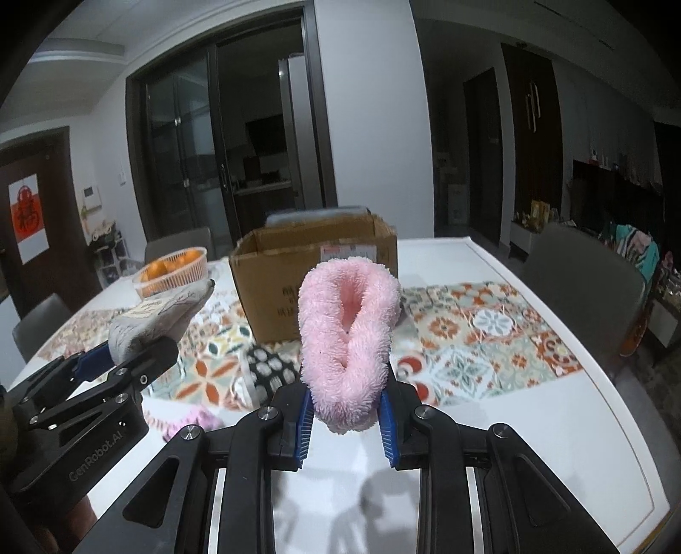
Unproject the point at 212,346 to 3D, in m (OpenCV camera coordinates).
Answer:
(-0.229, 0.092, 0.408)

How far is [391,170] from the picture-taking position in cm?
138.9

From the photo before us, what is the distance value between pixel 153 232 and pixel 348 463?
2.22 metres

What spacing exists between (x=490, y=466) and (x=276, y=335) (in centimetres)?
37.2

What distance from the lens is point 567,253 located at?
1.346 ft

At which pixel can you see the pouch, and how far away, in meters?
(157, 315), 0.122 meters

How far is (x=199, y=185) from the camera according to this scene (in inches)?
61.47

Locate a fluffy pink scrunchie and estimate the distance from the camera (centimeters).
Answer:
(349, 337), 11.0 centimeters

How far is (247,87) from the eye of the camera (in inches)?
102.99

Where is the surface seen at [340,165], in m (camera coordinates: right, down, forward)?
(-0.024, -0.741, 1.393)

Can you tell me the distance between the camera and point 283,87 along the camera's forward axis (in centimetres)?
134.2

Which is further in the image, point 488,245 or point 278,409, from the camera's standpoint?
point 488,245

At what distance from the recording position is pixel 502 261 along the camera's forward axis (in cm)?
223.4

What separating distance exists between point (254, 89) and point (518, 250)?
382.5cm

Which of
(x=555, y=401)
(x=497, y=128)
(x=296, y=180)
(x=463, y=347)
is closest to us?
(x=555, y=401)

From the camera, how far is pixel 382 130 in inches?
50.19

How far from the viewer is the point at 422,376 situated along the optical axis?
31.4cm

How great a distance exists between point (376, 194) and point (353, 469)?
1.47m

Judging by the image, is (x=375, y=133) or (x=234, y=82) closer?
(x=375, y=133)
